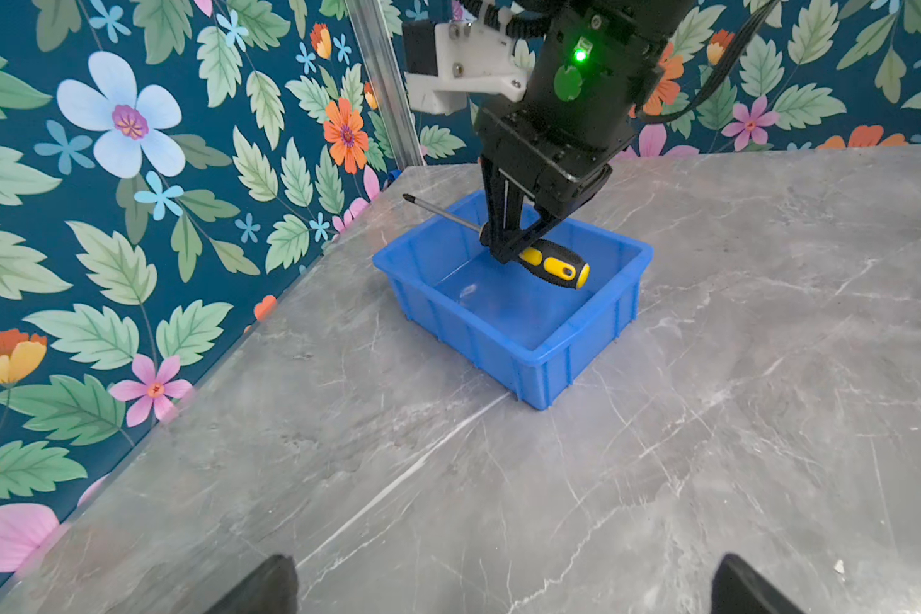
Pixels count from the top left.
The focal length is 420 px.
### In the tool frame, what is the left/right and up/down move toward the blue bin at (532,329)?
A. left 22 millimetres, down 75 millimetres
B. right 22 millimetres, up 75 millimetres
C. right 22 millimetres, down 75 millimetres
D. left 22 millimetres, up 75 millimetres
C. right 22 millimetres, down 75 millimetres

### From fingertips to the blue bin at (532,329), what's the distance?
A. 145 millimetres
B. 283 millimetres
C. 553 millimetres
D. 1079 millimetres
B. 283 millimetres

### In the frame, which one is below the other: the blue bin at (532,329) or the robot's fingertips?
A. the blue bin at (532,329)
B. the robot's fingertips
B. the robot's fingertips

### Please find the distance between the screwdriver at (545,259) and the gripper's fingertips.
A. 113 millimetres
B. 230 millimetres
B. 230 millimetres

